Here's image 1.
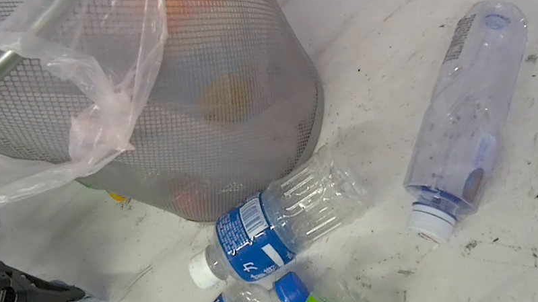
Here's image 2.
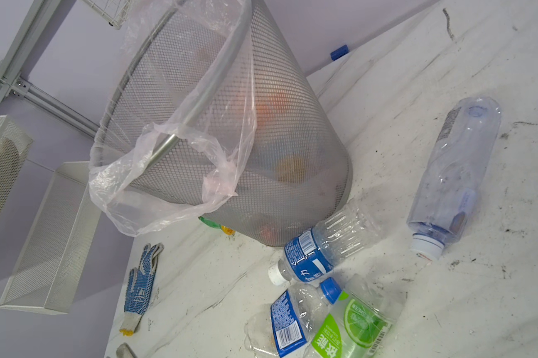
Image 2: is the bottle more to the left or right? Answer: right
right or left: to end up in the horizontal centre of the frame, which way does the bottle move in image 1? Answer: left
